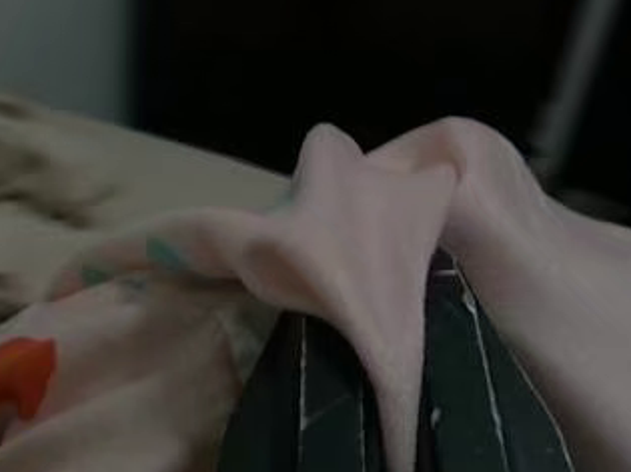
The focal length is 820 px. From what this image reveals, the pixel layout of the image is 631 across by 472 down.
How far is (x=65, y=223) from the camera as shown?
88.0 centimetres

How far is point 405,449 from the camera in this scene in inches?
2.90

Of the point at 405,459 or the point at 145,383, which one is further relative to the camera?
the point at 145,383

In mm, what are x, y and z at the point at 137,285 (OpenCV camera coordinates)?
(-27, 7, 127)

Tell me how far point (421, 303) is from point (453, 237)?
26mm

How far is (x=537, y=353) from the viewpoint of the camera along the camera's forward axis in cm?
9.7

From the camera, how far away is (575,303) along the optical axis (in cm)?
10.5

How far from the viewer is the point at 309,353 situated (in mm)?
83

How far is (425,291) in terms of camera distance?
0.09 m

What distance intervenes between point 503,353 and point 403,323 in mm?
10

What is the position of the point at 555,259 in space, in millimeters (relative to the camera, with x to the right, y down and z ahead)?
(32, 3, 111)

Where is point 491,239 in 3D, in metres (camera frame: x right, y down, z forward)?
(0.023, 0.000, 0.108)

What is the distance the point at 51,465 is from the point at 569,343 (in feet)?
0.23

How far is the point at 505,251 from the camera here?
10.7 centimetres

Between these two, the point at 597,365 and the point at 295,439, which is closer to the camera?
the point at 295,439

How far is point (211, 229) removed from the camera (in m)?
0.11

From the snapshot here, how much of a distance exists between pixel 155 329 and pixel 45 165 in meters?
0.79

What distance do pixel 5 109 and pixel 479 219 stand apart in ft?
2.76

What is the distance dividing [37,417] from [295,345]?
5.7 centimetres

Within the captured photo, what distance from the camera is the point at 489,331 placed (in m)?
0.09

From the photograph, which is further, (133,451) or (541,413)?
(133,451)
